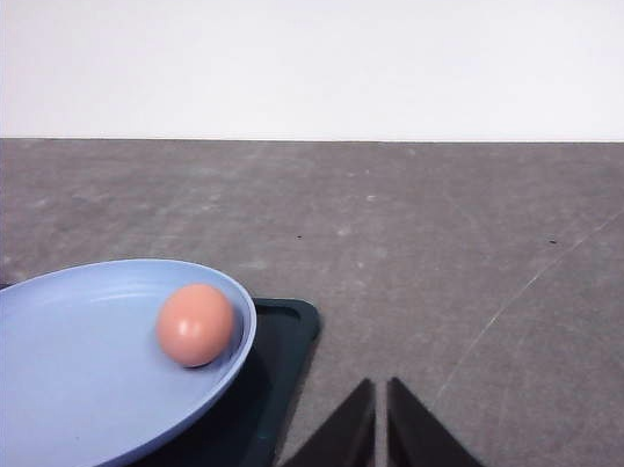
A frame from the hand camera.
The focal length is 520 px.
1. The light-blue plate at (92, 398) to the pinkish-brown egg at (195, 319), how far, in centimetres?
7.2 centimetres.
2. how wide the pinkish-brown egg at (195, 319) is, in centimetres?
4.5 centimetres.
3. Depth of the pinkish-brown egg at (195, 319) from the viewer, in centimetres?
29.5 centimetres.
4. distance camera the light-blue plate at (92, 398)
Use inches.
11.6 inches.
